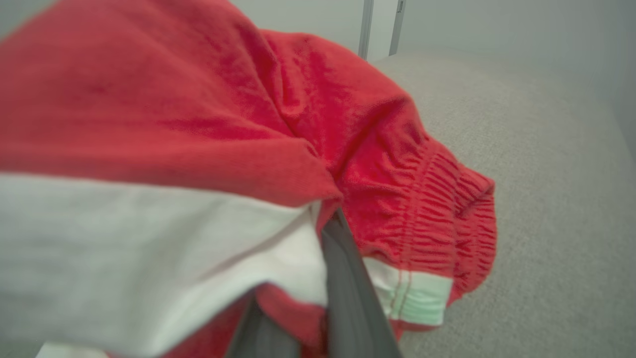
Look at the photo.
**camera to the seat at pixel (546, 174) distance pls
[centimeters]**
22.8 centimetres

**Depth estimate for the spot at pixel (460, 23), please. [centimeters]**
75.8 centimetres

**Is the spot at pixel (501, 320) at less than 8 centimetres from the camera?**
No

**How far is the spot at pixel (474, 333) from where the picture was taken in centimeters?**
13.0 centimetres

**Can you tell me which is farther away, the spot at pixel (471, 42) or the spot at pixel (499, 66)?**
The spot at pixel (471, 42)

**Looking at this photo, what's the depth of the spot at pixel (555, 252) in centimeters?**
16.6 centimetres

